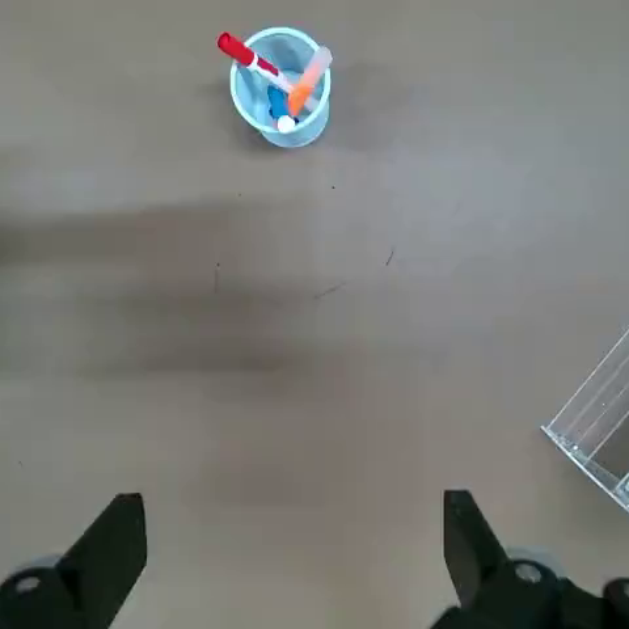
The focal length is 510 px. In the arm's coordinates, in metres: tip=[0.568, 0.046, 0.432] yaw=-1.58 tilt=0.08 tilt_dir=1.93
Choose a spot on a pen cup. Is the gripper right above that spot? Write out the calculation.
Pen cup: at (281, 85)
Going straight down, the gripper lands at: (348, 310)
Offset right in the picture: about -0.060 m
Offset up in the picture: about 0.221 m
Picture right, in the arm's axes = (cos(yaw), sin(yaw)) = (cos(-1.58), sin(-1.58)) = (-0.009, -1.000)
Picture up, in the arm's axes = (-sin(yaw), cos(yaw)) = (1.000, -0.009)
Move = offset right * picture right + offset up * picture up = -0.060 * (-0.009, -1.000) + 0.221 * (1.000, -0.009) = (0.222, 0.058) m
Target = tip + move = (0.568, 0.046) + (0.222, 0.058) = (0.790, 0.104) m
Length of the move = sqrt(0.222^2 + 0.058^2) = 0.229 m
Lined up (within 0.02 m)? 0.229 >= 0.02, so no
